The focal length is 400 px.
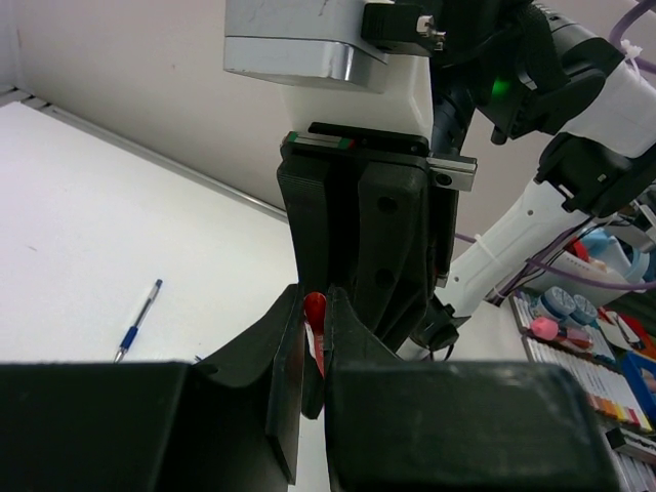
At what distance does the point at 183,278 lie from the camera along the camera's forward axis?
0.586 meters

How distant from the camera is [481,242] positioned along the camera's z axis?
50.5 cm

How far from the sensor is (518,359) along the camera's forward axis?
0.792 meters

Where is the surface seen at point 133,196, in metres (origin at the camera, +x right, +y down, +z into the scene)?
(-0.326, -0.083, 0.657)

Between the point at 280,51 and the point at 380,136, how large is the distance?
55mm

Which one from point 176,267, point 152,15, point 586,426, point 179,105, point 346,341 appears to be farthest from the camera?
point 179,105

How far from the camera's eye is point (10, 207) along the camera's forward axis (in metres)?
0.541

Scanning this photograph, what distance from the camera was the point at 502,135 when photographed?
0.239 meters

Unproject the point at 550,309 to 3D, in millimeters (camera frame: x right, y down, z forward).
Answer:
(471, 134, 858)

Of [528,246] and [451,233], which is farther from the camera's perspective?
[528,246]

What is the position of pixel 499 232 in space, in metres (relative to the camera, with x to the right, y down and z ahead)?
(0.204, -0.018, 0.488)

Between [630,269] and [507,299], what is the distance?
338mm

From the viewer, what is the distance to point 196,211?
696mm

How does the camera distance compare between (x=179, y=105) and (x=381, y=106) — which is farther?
(x=179, y=105)

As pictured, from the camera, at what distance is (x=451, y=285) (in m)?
0.517

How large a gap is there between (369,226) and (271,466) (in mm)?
96

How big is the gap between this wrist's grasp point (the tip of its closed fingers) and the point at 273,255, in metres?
0.562

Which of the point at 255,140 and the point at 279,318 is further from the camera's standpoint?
the point at 255,140

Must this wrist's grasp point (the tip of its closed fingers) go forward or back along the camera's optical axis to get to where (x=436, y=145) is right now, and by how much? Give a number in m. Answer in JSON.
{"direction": "forward", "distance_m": 0.040}

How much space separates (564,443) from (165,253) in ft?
2.076

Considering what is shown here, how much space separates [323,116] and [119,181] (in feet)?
2.029

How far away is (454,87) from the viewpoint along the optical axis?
0.207 m

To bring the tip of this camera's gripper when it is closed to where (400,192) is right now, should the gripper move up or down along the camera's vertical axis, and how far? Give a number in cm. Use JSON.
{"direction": "up", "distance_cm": 3.7}

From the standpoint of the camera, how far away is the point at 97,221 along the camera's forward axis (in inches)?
23.14

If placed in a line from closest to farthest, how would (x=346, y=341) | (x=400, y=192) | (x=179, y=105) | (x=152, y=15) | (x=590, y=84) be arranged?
(x=346, y=341), (x=400, y=192), (x=590, y=84), (x=152, y=15), (x=179, y=105)

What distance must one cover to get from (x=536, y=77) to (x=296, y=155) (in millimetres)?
137

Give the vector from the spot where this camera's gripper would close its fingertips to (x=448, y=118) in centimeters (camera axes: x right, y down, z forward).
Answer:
(6.5, -8.3, 5.2)
